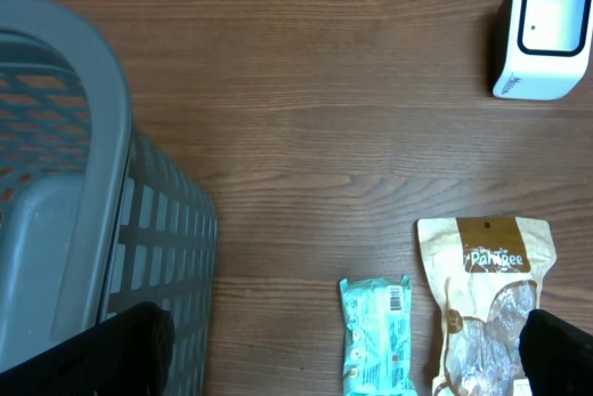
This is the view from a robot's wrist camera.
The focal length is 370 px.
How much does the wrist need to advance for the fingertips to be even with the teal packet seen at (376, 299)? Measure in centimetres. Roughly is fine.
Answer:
Still 24 centimetres.
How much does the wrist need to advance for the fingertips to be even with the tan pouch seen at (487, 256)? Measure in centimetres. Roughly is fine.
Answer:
Still 25 centimetres.
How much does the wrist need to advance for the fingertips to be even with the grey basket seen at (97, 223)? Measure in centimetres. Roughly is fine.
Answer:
Still 4 centimetres.
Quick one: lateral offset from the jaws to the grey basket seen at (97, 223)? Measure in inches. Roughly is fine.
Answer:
Close to 3 inches to the left.
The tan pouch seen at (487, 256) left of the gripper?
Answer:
no
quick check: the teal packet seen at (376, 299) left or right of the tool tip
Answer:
Pretty sure it's right.
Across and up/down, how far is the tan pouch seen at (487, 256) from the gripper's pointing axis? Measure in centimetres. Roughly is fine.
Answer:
To line the gripper up with the tan pouch seen at (487, 256) in its own frame, it should move 15 centimetres to the right and 16 centimetres down.
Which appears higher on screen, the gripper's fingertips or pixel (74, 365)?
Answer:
The gripper's fingertips are higher in the picture.
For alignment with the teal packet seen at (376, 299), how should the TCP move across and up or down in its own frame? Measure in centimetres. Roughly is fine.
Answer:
It's 4 centimetres to the right and 20 centimetres down in the gripper's frame.
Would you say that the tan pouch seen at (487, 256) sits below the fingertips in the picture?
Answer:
No.
